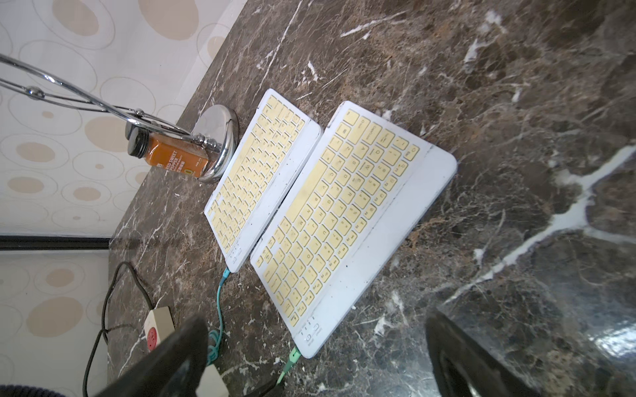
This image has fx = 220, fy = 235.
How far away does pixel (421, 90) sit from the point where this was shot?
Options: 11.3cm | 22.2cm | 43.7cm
22.2cm
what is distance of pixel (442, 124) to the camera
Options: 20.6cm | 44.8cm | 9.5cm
20.6cm
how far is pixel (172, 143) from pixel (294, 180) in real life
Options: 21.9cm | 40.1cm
21.9cm
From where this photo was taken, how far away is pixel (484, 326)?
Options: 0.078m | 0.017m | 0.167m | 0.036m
0.167m
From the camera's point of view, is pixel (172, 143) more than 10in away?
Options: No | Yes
Yes
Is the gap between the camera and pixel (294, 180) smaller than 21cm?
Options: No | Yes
No
